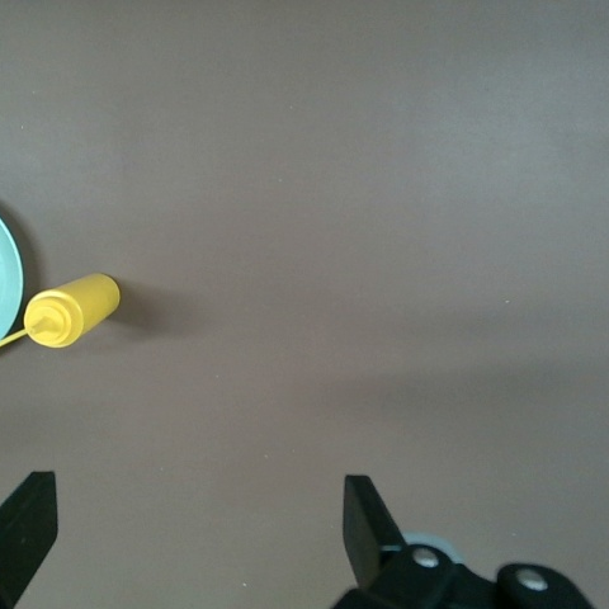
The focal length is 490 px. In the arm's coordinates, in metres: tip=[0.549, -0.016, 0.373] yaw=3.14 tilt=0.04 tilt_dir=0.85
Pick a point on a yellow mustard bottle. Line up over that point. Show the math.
Yellow mustard bottle: pixel (71, 311)
Where the gripper would land: (232, 311)
Error right in the image: about -0.122 m
Error up in the image: about 0.025 m
Image right, in the arm's axes = (cos(yaw), sin(yaw)) = (cos(3.14), sin(3.14)) = (-1.000, 0.002)
Image up, in the arm's axes = (-sin(yaw), cos(yaw)) = (-0.002, -1.000)
Move = error right * image right + error up * image up = -0.122 * (-1.000, 0.002) + 0.025 * (-0.002, -1.000) = (0.122, -0.025) m
Goal = tip + move = (0.549, -0.016) + (0.122, -0.025) = (0.671, -0.041) m
Distance to move = sqrt(0.122^2 + (-0.025)^2) = 0.125 m
Lined up already (within 0.02 m)? 0.125 >= 0.02, so no
